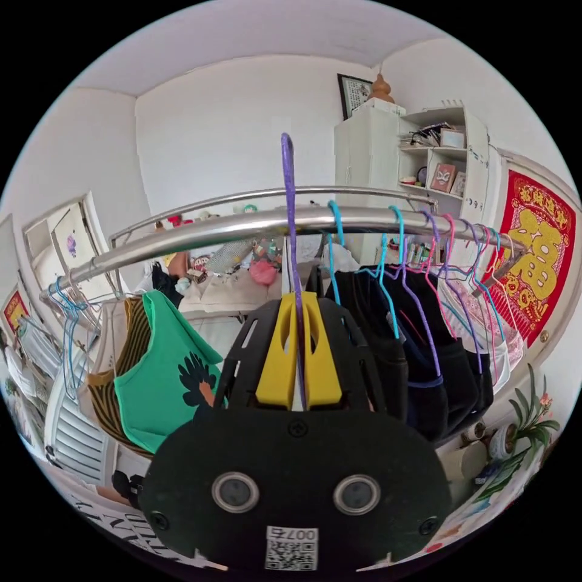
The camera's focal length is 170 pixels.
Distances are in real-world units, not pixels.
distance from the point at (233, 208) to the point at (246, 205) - 13 cm
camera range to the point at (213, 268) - 140 cm
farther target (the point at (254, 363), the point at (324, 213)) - the point at (324, 213)
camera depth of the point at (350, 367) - 7 cm
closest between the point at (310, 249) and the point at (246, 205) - the point at (246, 205)
